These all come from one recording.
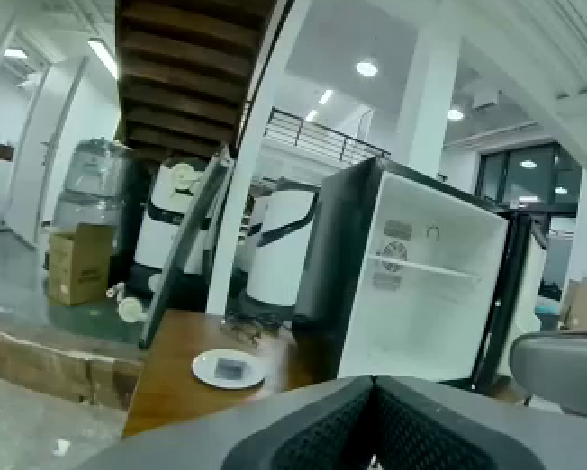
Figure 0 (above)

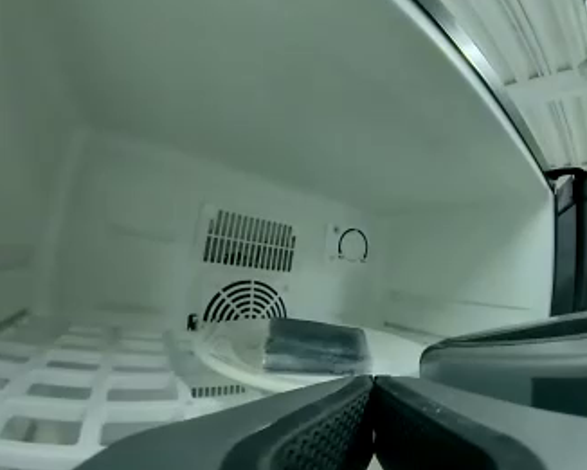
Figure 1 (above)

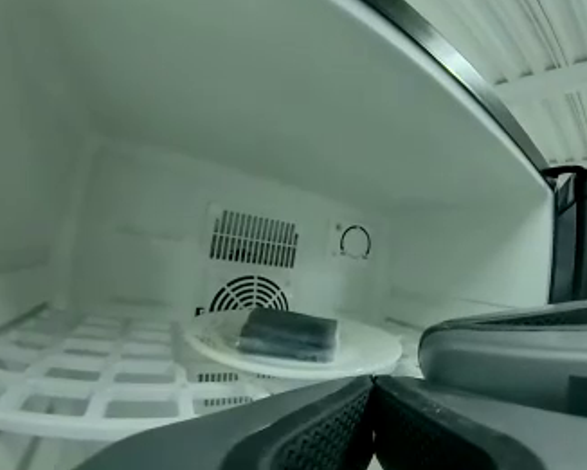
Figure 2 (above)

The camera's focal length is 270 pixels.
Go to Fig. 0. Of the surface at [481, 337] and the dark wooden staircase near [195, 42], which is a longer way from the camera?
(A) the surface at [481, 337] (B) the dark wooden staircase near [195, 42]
B
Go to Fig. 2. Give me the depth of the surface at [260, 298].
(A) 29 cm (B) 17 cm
A
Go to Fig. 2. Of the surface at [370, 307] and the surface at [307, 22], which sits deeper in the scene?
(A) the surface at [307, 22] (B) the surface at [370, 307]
B
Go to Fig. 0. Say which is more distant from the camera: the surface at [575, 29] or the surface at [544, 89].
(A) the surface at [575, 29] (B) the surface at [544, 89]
B
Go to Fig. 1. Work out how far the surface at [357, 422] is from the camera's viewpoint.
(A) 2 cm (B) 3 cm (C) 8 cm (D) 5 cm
C
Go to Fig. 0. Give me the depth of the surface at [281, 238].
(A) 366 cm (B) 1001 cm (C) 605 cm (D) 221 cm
D
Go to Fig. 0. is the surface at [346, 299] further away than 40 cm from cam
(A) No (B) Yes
B
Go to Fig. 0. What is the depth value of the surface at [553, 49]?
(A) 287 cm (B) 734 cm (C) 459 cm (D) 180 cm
D
